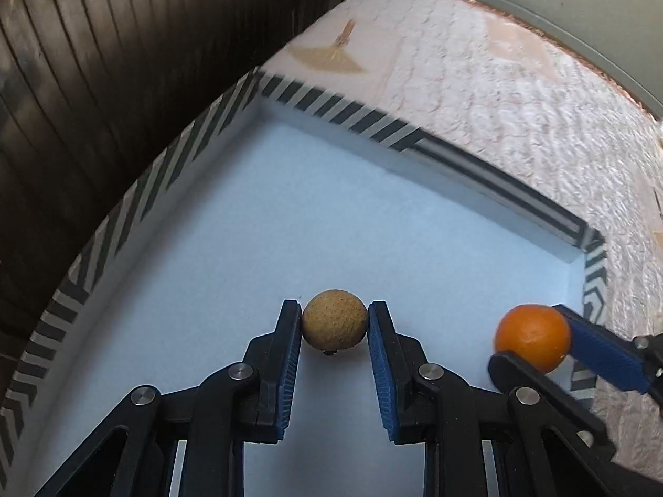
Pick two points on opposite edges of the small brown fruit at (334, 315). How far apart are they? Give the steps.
True size ≈ 2.2 cm
Edge pixels: (334, 290), (334, 351)
Apparent size = 351 - 290 = 61 px
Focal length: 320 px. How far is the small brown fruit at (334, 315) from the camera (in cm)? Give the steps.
Depth = focal length * true size / apparent size = 320 * 2.2 / 61 = 11.5 cm
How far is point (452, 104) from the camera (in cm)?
22.4
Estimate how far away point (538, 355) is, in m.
0.093
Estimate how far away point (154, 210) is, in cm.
14.0
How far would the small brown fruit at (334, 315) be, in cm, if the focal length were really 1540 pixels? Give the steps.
Depth = focal length * true size / apparent size = 1540 * 2.2 / 61 = 55.5 cm
